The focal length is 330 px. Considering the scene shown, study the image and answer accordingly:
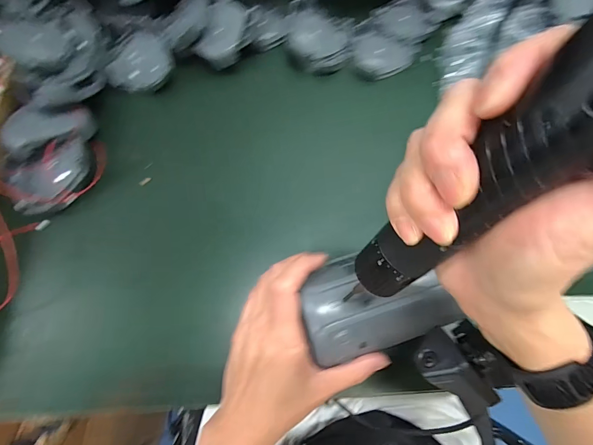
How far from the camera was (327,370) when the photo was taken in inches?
10.41

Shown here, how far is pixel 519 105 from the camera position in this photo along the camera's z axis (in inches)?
4.60

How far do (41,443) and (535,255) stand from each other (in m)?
0.624

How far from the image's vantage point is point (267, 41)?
0.422 meters

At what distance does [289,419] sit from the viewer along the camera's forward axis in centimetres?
25.2

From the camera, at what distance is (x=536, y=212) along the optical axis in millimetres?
127

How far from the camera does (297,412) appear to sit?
256 mm

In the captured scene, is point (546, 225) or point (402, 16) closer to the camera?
point (546, 225)

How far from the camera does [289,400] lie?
252 millimetres

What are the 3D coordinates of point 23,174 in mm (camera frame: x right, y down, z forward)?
(-283, -49, 344)

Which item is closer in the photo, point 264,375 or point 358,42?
point 264,375

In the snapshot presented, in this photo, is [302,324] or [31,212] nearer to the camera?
[302,324]

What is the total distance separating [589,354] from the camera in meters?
0.176

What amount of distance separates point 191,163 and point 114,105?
0.111m

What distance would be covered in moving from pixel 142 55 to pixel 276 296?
34.6 centimetres

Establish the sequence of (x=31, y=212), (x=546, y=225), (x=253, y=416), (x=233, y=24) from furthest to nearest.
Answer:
1. (x=233, y=24)
2. (x=31, y=212)
3. (x=253, y=416)
4. (x=546, y=225)

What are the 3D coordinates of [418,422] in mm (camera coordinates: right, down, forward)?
(157, 259, 429)

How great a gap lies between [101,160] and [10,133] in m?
0.081

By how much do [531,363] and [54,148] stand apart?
16.96 inches

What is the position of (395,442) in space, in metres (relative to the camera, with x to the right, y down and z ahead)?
(0.102, 0.228, 0.342)

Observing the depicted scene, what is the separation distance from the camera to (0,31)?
341 mm

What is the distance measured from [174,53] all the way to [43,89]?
0.477 feet

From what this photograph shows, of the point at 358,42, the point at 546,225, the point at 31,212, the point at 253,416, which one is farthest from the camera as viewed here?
the point at 358,42
